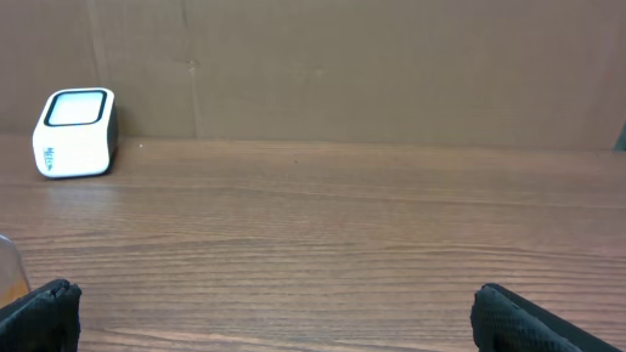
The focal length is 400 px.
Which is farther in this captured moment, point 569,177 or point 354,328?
point 569,177

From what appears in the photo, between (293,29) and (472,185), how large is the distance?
1.063ft

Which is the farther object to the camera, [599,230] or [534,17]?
[534,17]

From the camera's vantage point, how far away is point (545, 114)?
2.033ft

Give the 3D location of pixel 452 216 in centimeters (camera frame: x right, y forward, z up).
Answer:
(15.7, 46.1, -4.6)

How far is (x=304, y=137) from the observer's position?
0.636 metres

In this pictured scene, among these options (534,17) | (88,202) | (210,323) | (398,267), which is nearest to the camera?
(210,323)

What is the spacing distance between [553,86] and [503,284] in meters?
0.374

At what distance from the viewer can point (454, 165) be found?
1.902 feet

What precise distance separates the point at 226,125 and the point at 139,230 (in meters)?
0.260

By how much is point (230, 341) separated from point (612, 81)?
635 mm

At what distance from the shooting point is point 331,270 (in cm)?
37.3

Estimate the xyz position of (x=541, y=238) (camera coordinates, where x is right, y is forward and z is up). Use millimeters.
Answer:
(238, 432, -65)

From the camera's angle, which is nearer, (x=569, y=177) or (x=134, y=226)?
(x=134, y=226)

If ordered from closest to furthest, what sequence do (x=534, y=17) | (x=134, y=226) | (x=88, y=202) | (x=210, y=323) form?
1. (x=210, y=323)
2. (x=134, y=226)
3. (x=88, y=202)
4. (x=534, y=17)

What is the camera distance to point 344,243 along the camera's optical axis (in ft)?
1.343

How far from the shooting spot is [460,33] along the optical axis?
0.562m

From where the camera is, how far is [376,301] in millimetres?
342

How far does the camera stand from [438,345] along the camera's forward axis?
30.7cm

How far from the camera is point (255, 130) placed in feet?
2.062

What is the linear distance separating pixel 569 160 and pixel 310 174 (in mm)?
390

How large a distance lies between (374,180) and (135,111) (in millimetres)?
393

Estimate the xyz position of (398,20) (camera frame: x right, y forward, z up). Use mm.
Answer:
(119, 553, 220)
